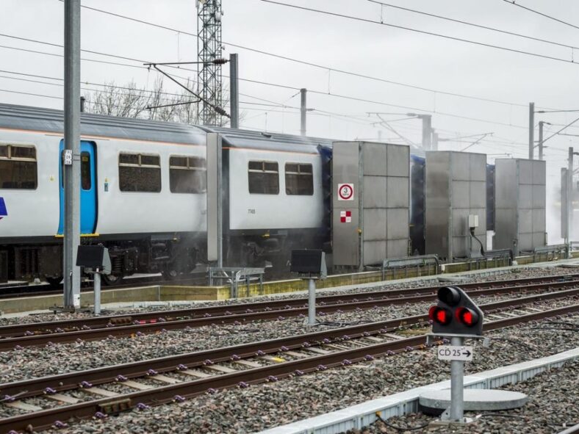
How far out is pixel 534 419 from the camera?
7.99 m

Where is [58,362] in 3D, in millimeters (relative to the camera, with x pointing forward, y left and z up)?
(10738, 2770, -1744)

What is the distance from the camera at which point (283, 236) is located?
25.4 meters

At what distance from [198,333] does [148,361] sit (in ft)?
10.7

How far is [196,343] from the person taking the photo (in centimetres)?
1250

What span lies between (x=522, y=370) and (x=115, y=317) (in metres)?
6.77

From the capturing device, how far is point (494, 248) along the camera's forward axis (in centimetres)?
3346

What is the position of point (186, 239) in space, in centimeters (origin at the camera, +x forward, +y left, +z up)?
(2281, 262, -58)

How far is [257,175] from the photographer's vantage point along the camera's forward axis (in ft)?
79.0

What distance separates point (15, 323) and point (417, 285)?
40.0 ft

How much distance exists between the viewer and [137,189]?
68.5 ft

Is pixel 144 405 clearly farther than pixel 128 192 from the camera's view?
No

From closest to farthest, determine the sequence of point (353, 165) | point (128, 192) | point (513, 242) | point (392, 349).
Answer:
point (392, 349)
point (128, 192)
point (353, 165)
point (513, 242)

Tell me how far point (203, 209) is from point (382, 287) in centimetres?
500

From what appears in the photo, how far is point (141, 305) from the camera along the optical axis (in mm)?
18095

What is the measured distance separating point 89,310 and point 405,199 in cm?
1296

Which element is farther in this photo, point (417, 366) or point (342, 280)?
point (342, 280)

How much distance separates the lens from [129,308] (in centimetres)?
1754

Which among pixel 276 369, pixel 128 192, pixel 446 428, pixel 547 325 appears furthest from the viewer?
pixel 128 192

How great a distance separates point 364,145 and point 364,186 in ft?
3.76

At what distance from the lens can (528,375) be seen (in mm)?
10462

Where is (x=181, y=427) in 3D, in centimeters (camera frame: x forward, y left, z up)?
(768, 92, -180)

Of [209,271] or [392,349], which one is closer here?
[392,349]
